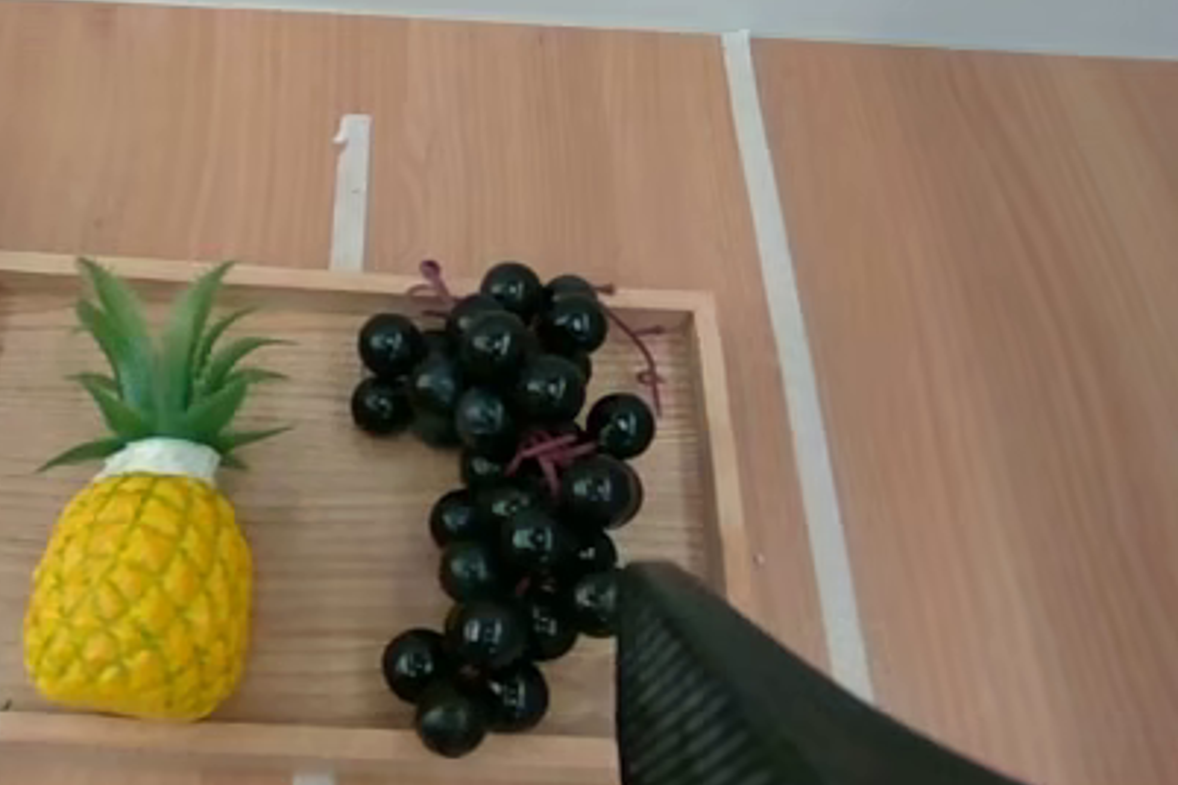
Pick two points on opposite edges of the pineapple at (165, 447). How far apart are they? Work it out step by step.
Actual size ≈ 12.3 cm
Edge pixels: (123, 712), (191, 286)
Size in pixels = √((191 - 123)² + (712 - 286)²) = 431 px
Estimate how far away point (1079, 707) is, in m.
0.351
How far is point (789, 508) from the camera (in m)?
0.381
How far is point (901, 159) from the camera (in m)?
0.465
